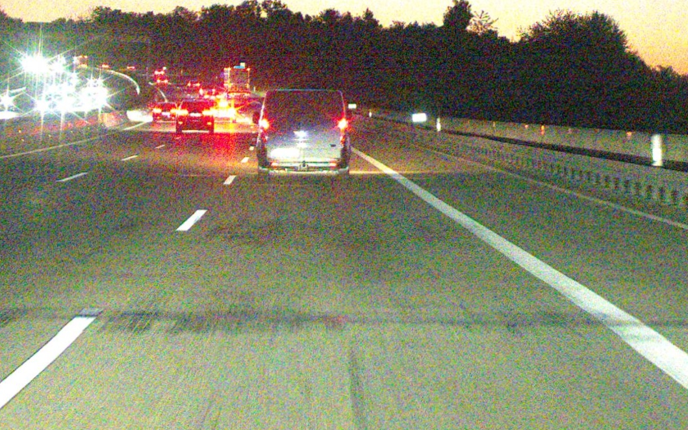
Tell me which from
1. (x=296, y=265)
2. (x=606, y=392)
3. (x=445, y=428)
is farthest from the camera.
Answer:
(x=296, y=265)

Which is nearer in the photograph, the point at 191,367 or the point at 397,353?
the point at 191,367

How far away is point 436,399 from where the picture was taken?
39.8 ft

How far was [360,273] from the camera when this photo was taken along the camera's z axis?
21.3 m

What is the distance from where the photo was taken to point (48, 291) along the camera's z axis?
18.6 meters

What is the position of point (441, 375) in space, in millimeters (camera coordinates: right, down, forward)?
(579, 944, 13237)

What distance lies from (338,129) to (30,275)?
82.2 feet

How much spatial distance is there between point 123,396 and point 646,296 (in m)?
7.85

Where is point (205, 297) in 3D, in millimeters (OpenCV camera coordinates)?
(-1131, 667, 18180)

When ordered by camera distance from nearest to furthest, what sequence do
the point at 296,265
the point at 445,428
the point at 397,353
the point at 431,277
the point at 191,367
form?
the point at 445,428
the point at 191,367
the point at 397,353
the point at 431,277
the point at 296,265

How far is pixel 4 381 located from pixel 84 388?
0.48 meters

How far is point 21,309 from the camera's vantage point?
17138 millimetres

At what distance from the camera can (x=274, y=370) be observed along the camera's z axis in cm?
1353

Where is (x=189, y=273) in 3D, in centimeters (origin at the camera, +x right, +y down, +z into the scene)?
(-146, 55, 2096)

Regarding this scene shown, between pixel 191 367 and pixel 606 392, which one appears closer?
pixel 606 392

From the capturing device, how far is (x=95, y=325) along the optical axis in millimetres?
15774

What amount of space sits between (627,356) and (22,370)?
3.94 m

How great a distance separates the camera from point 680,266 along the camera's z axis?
2316 centimetres

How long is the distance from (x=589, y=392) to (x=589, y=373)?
1.03 m

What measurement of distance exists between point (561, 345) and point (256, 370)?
255 cm

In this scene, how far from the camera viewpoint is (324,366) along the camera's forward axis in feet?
44.9

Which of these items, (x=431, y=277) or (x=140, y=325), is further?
(x=431, y=277)

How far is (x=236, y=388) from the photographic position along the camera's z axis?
12.5 metres
